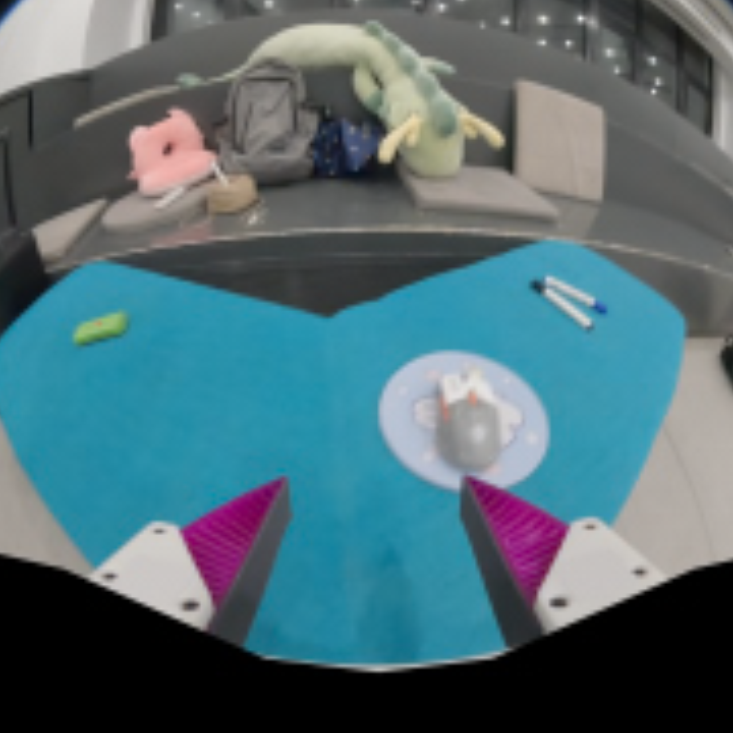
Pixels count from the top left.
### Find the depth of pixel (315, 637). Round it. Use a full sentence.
The distance between the lens and pixel (315, 637) is 23 centimetres.

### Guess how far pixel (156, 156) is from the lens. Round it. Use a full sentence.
The scene depth at pixel (156, 156) is 88 centimetres.

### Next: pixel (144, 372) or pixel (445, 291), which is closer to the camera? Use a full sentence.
In the depth comparison of pixel (144, 372) and pixel (445, 291), the closer one is pixel (144, 372).

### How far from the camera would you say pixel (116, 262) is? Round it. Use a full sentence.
From the viewpoint of this photo, pixel (116, 262) is 71 centimetres away.

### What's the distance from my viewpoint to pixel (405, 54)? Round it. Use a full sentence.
The distance between the lens and pixel (405, 54) is 77 centimetres.

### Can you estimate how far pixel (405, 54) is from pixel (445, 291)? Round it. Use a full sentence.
The real-world distance between pixel (445, 291) and pixel (405, 54) is approximately 85 centimetres.

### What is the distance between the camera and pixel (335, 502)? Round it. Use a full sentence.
Pixel (335, 502) appears at a camera distance of 32 centimetres.

